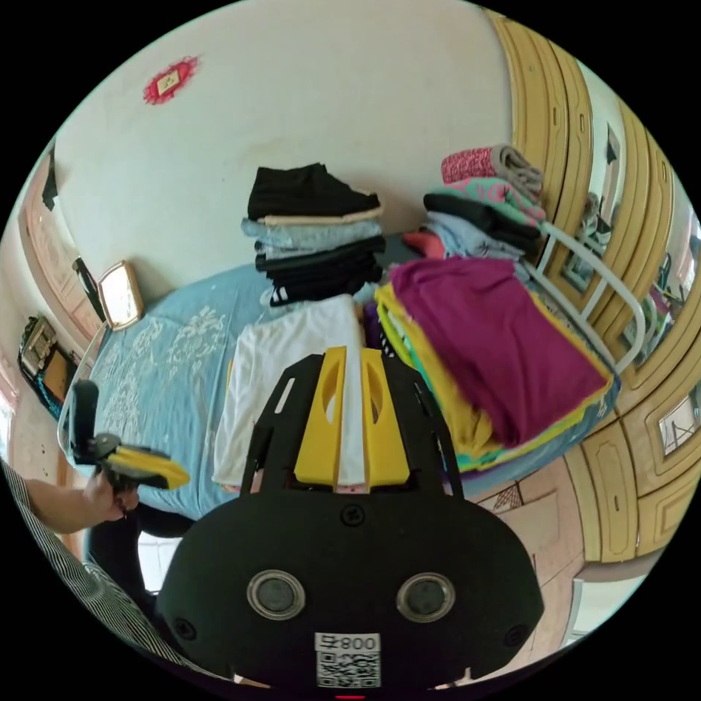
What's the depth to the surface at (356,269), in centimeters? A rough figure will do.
76cm
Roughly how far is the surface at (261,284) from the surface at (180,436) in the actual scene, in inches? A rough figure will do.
32in
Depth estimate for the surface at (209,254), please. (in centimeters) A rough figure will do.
110cm
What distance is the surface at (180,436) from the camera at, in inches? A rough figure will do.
21in
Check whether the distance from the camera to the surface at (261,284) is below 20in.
No
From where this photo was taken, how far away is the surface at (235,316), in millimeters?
898mm
